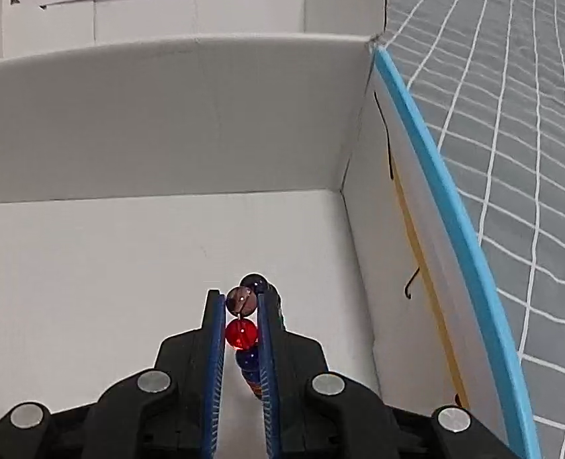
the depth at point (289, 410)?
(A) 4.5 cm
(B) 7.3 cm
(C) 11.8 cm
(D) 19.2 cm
B

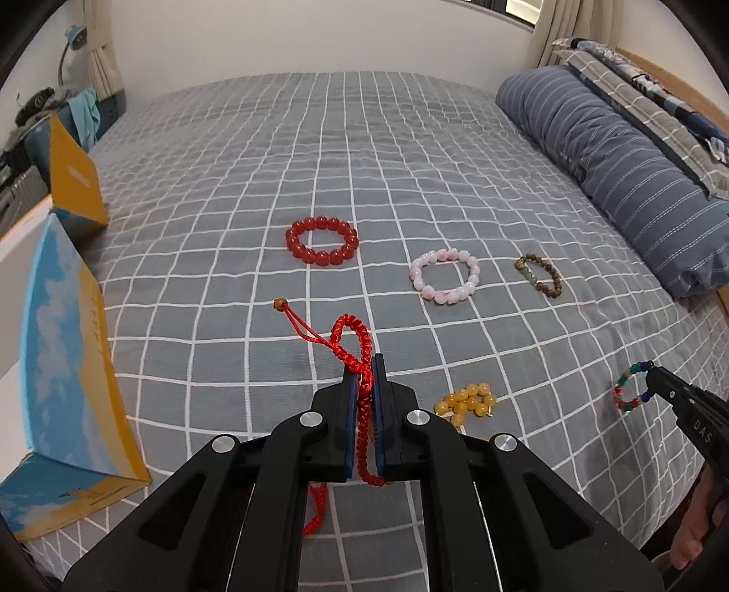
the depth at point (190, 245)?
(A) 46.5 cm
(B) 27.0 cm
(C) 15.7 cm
B

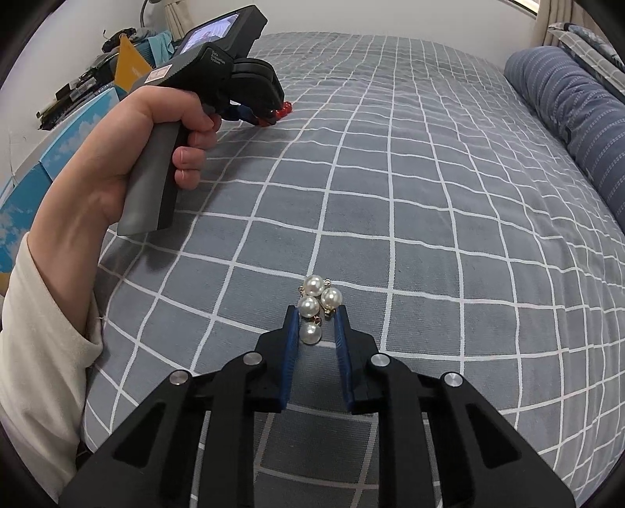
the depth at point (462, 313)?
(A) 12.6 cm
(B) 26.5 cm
A

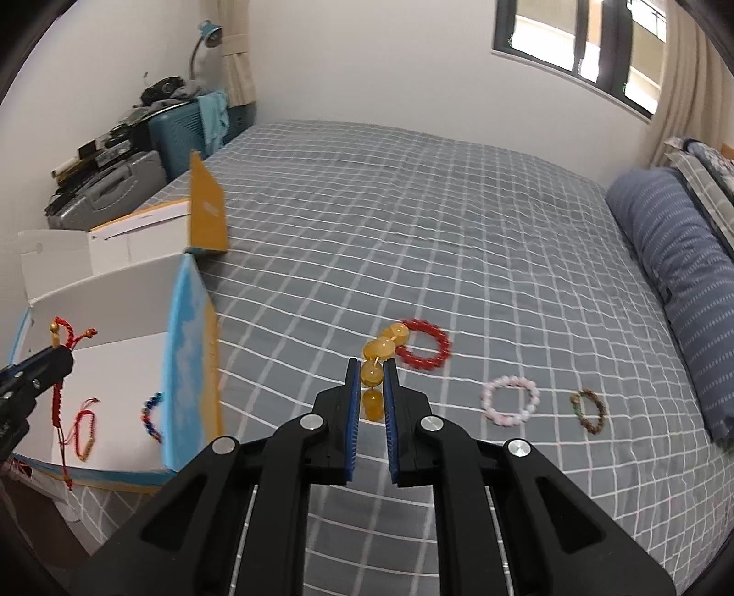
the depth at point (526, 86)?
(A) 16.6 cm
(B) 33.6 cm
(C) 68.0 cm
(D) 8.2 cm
C

